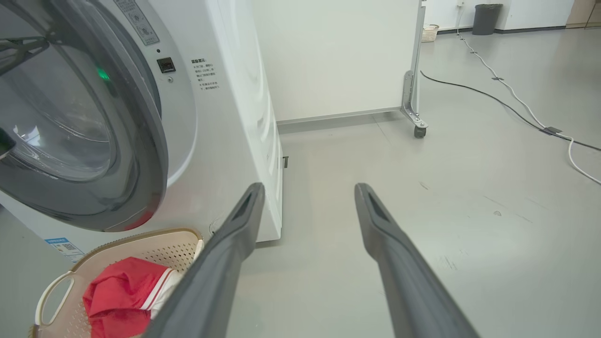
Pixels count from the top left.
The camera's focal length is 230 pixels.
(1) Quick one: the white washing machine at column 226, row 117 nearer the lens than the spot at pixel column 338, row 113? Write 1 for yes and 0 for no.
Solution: 1
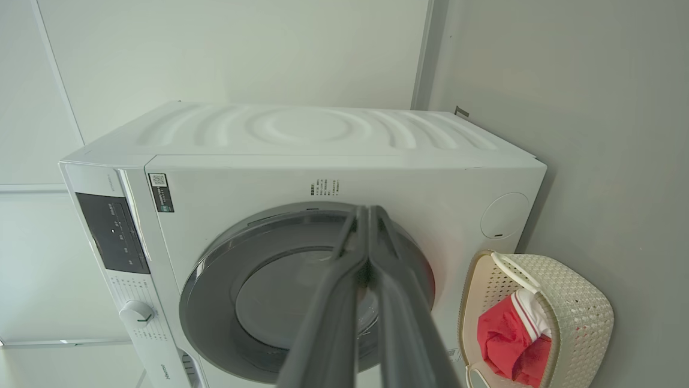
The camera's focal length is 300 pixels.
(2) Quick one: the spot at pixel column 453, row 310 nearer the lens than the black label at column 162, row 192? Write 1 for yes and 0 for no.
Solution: 0
